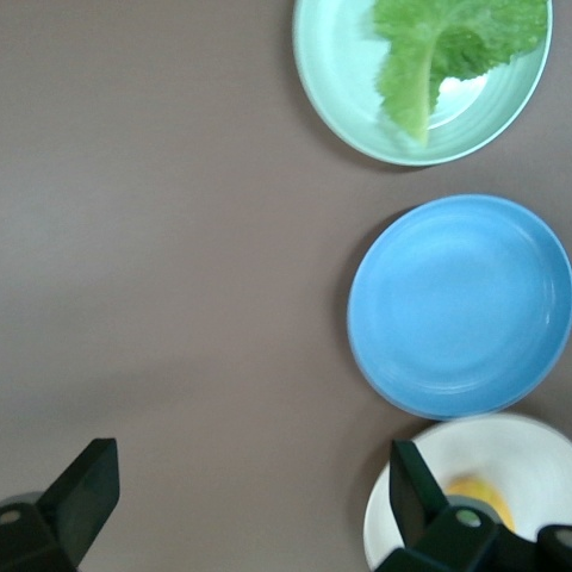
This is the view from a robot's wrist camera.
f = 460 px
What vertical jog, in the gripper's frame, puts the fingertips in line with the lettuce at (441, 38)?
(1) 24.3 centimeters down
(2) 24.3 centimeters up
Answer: 2
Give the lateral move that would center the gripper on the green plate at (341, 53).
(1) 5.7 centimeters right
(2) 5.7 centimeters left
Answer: 1
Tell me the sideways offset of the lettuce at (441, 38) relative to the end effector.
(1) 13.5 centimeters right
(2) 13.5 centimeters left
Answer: 1
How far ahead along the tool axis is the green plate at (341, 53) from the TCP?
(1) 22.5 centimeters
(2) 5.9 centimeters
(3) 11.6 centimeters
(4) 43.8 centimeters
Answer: 1
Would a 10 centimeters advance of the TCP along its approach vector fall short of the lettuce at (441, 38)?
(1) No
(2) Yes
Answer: 2
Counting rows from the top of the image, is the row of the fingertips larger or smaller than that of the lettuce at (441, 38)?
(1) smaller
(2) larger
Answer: 2
